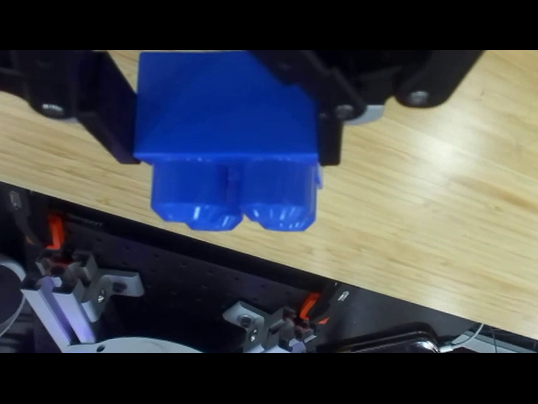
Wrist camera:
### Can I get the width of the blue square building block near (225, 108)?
6.0 centimetres.

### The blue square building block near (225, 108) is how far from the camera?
15.1 centimetres.

